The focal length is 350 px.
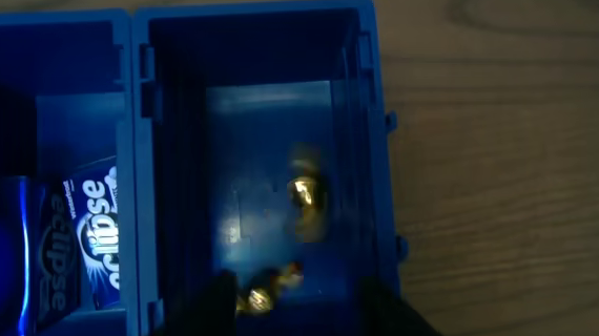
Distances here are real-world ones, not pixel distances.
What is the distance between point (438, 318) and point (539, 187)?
0.363 ft

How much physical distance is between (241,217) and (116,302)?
8.2 centimetres

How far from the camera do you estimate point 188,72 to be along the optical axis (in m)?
0.188

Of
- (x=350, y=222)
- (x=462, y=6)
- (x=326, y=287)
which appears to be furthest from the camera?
(x=462, y=6)

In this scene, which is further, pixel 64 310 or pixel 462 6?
pixel 462 6

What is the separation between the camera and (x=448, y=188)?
22.4 centimetres

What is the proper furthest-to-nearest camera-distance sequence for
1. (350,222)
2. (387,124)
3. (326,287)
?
(326,287)
(350,222)
(387,124)

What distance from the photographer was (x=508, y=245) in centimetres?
22.2

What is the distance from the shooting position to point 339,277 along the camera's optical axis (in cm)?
20.8

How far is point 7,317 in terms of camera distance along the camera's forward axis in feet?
0.536

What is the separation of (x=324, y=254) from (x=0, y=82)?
0.204m

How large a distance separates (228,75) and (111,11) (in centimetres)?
7.1

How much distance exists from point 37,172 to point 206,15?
14.9 cm

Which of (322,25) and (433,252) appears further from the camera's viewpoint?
(433,252)

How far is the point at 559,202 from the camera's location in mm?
227

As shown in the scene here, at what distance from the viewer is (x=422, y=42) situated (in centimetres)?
23.3

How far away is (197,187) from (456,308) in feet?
0.575

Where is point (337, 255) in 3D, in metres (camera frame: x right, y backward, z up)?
(0.023, -0.210, -0.053)

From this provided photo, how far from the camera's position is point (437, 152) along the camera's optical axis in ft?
0.741

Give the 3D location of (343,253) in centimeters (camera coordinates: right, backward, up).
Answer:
(2.6, -20.3, -5.0)

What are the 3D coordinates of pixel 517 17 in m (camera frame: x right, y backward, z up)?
(0.154, -0.240, 0.107)

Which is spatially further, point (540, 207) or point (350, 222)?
point (540, 207)

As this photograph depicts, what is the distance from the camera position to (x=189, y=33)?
15.1cm
